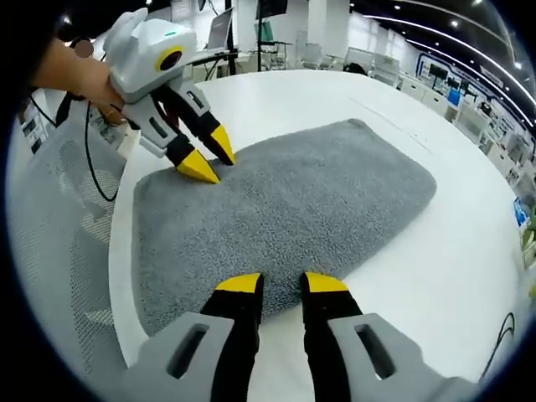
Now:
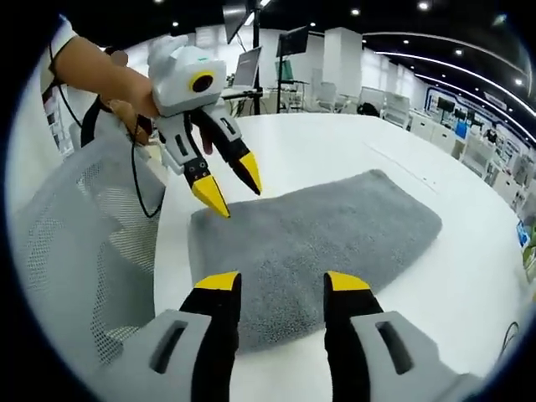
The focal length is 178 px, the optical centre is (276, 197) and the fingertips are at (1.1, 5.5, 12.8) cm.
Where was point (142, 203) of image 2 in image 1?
[99, 187]
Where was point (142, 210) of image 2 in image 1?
[101, 194]
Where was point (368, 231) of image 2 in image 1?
[339, 190]
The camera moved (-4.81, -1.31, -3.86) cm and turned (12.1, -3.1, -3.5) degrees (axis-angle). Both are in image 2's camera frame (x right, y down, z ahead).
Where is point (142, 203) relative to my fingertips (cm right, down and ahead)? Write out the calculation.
Match in image 1: (99, 187)
Lens distortion: too large to triangulate
Depth: about 23.7 cm
Right of the camera: about -22.6 cm
Down from the camera: about 1.0 cm
Offset = (right, down, depth) - fingertips = (-22.6, 1.0, 23.7) - (1.1, 5.5, 12.8) = (-23.7, -4.5, 10.9) cm
Between the fingers? no
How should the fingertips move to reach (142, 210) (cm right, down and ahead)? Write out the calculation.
Match in image 1: (101, 194)
Lens distortion: too large to triangulate
Depth: about 23.2 cm
Right of the camera: about -22.2 cm
Down from the camera: about 2.2 cm
Offset = (right, down, depth) - fingertips = (-22.2, 2.2, 23.2) - (1.1, 5.5, 12.8) = (-23.3, -3.3, 10.4) cm
Between the fingers? no
